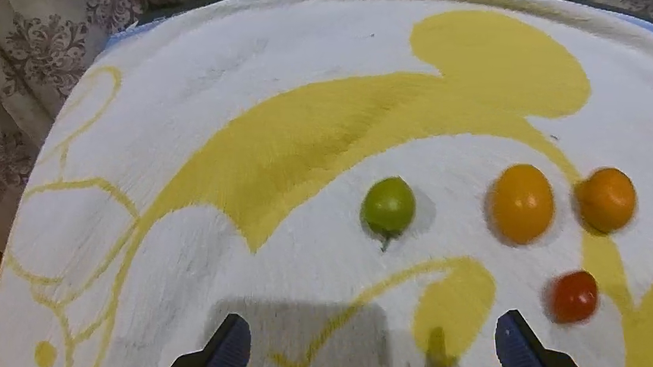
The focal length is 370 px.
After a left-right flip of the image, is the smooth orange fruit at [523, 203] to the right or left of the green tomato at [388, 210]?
left
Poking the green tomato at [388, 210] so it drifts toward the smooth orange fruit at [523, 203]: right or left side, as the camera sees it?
left
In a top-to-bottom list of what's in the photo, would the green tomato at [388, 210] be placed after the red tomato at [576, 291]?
no
